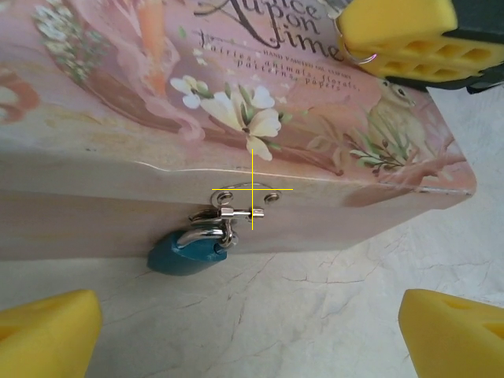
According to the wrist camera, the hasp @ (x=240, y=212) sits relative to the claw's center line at 21 millimetres up.
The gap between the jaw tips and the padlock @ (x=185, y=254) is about 40 millimetres.
